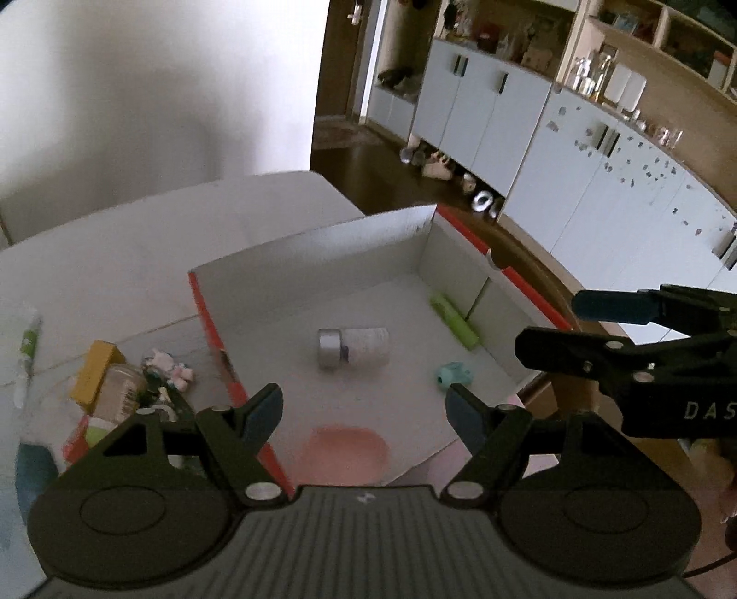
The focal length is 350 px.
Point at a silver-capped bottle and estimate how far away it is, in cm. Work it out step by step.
Location: (353, 347)
Edges: (316, 350), (389, 348)
Apparent size = sqrt((389 - 316)**2 + (350 - 348)**2) = 73 px
Real size ~ 6.5 cm
Distance from the camera = focal length * real size / apparent size = 350 * 6.5 / 73 = 31.2 cm
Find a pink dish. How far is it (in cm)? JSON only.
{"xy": [343, 454], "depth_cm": 27.5}
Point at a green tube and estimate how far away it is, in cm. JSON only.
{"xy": [454, 321], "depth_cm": 37.7}
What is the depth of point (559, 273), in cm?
167.6
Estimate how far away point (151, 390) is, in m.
0.269
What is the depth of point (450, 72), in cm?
175.4
